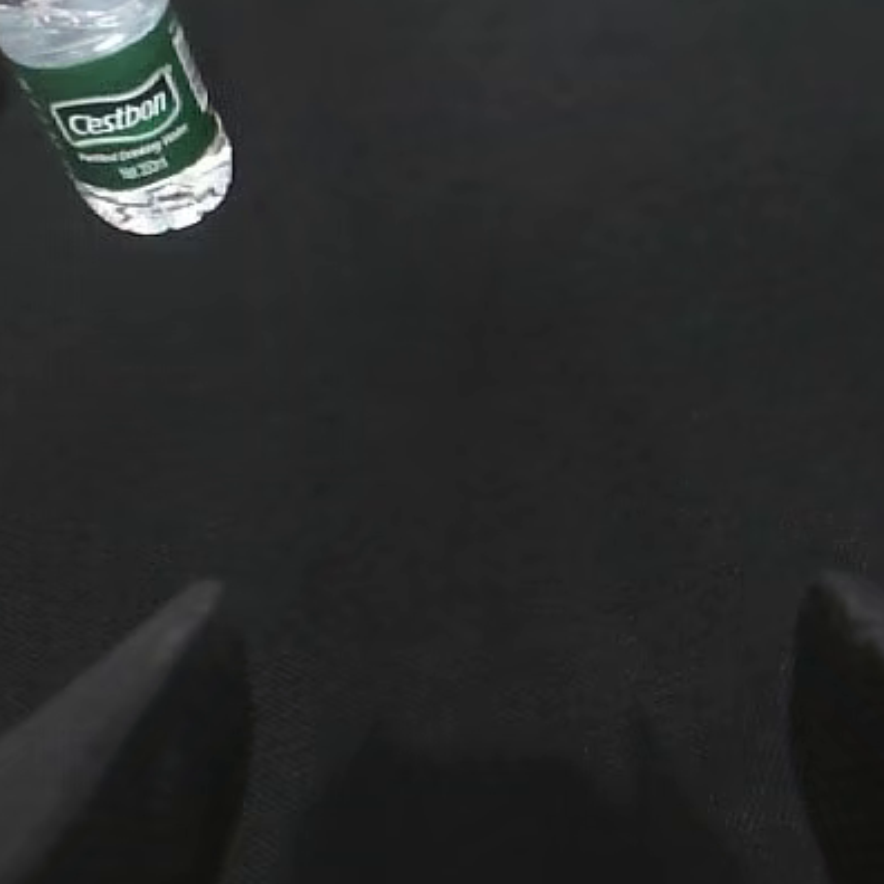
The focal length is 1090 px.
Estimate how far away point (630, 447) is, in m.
0.34
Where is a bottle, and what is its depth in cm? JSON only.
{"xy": [74, 10], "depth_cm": 33.9}
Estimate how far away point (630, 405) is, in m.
0.34
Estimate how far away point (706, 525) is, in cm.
31.9
